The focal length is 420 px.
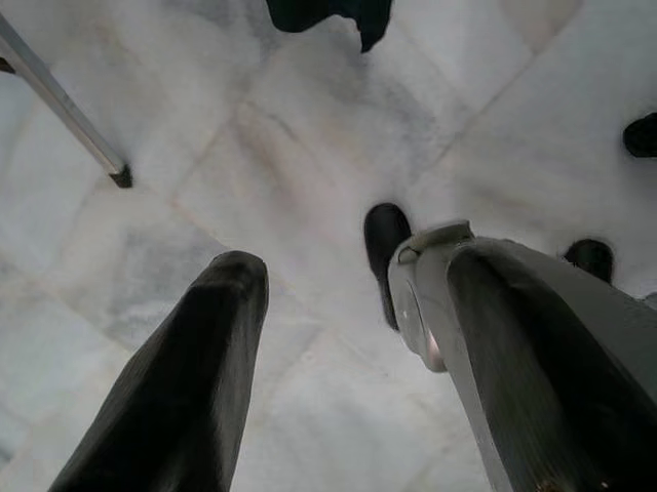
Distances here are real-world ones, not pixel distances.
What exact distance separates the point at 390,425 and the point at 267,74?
22.61 inches

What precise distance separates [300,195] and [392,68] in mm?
224

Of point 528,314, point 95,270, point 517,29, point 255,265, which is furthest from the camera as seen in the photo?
point 95,270

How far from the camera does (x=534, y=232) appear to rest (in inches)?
24.01

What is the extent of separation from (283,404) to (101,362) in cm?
31.6

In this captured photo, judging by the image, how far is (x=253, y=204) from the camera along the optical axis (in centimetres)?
63.4

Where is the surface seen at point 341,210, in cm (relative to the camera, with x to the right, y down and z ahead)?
(0.9, -5.4, 62.5)

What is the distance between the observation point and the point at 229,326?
68 mm

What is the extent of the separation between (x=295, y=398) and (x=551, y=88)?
0.600m

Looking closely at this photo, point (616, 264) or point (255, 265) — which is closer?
point (255, 265)

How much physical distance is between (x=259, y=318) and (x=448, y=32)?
60.3 centimetres

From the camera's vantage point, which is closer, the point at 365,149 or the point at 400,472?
the point at 365,149

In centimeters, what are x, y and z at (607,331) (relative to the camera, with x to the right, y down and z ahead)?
(4.6, 1.4, 7.0)

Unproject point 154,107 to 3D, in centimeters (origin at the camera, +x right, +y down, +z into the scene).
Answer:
(-27.2, -21.1, 62.3)

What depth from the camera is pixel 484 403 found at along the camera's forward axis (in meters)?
0.085

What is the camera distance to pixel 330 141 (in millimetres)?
611

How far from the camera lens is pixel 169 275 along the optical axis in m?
0.661

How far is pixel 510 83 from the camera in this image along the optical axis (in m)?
0.582

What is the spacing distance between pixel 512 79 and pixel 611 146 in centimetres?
16.8

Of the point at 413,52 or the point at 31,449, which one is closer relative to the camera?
the point at 413,52

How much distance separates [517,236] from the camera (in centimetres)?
61.2

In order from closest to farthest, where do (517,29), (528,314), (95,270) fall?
(528,314)
(517,29)
(95,270)

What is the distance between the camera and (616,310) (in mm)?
78
